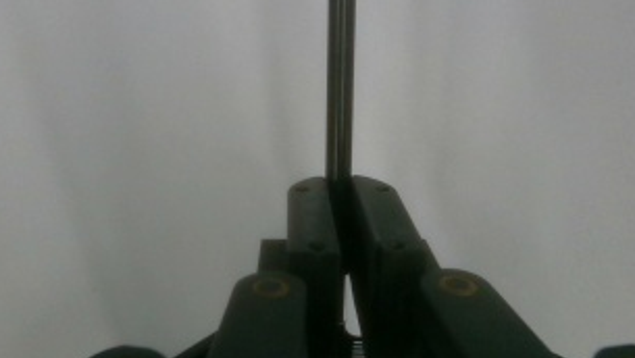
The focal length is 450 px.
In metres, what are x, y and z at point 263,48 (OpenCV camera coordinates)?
(-0.019, -0.046, 0.158)

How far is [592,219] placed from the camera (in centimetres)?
16.4

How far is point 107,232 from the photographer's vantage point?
16.2 cm

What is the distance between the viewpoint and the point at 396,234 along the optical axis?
0.079 meters

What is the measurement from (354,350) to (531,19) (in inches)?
5.16

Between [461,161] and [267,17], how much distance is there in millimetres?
85

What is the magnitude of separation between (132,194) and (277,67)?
70 mm

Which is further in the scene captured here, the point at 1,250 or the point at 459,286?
the point at 1,250

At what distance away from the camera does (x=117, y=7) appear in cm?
15.7

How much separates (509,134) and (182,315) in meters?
0.135

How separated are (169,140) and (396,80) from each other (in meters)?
0.083

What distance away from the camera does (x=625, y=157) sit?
16.3 centimetres

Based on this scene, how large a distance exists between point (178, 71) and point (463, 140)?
104 millimetres

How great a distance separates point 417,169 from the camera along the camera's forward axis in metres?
0.162

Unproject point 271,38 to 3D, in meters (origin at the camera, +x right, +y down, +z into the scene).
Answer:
(-0.016, -0.049, 0.158)

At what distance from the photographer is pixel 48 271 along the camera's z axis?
163mm

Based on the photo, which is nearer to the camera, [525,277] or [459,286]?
[459,286]

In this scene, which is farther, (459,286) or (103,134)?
(103,134)

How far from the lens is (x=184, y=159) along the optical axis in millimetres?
161

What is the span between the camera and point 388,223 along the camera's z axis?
83 mm

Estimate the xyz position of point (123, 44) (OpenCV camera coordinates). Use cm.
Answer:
(-6.9, -4.8, 15.8)
